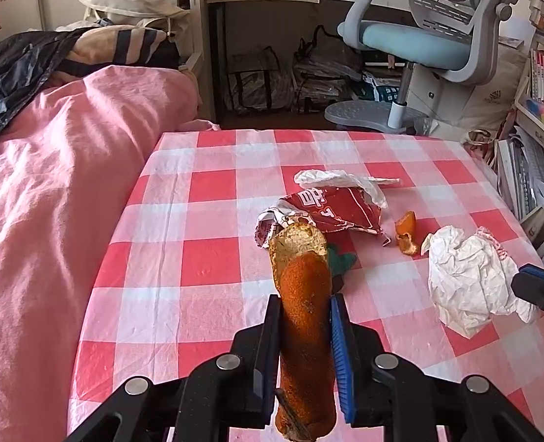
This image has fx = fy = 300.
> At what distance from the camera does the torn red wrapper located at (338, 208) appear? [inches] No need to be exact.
approximately 12 in
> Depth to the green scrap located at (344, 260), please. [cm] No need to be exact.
approximately 25 cm
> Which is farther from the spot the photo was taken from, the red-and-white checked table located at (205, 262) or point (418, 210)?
point (418, 210)
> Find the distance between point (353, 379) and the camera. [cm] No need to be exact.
approximately 7 cm
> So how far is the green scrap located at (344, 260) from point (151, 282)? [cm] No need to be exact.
approximately 18 cm
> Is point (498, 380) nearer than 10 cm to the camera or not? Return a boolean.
false
